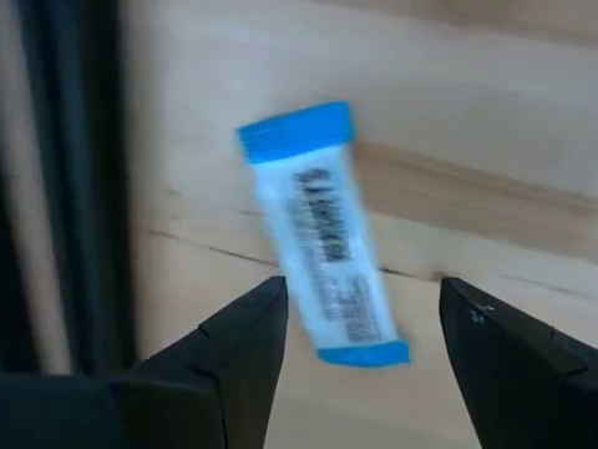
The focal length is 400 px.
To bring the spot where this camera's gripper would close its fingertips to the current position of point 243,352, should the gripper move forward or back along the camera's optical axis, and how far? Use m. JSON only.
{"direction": "back", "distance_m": 0.041}

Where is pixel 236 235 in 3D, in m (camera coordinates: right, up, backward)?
(-0.022, -0.004, -0.147)

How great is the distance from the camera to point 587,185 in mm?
109

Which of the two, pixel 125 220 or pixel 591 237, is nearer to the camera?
pixel 591 237

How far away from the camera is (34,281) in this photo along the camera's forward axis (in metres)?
0.18

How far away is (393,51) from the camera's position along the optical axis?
11.0cm

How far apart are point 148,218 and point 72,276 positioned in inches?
1.60

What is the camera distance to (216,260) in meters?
0.15

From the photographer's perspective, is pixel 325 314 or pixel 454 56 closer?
pixel 454 56

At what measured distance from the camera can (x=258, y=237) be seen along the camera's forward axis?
0.14 meters

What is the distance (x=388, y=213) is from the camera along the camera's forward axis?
12.8 cm

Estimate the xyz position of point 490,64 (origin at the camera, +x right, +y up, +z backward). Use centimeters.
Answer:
(5.1, 4.3, -10.5)

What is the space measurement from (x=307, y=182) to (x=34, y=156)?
0.339ft

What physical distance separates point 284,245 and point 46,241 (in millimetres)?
100

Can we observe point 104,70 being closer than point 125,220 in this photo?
Yes

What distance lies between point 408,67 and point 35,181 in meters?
0.14

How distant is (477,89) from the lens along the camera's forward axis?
0.11 meters

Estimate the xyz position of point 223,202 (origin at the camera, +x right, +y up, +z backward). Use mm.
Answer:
(-26, 8, -143)

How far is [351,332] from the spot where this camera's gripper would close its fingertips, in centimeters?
4.4

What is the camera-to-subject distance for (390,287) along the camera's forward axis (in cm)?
13.8

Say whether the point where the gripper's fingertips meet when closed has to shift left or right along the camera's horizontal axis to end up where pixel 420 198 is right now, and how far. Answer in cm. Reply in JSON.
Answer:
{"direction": "right", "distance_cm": 1.9}

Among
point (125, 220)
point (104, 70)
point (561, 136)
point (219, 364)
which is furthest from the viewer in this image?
point (125, 220)

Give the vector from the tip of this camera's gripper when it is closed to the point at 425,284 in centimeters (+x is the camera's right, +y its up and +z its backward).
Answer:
(2.4, -0.1, -2.6)

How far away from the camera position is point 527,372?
6.4 cm

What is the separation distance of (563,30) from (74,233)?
0.17 meters

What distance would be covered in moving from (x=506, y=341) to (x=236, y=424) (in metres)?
0.05

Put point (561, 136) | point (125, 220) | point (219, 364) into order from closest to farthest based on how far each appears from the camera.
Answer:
point (219, 364), point (561, 136), point (125, 220)
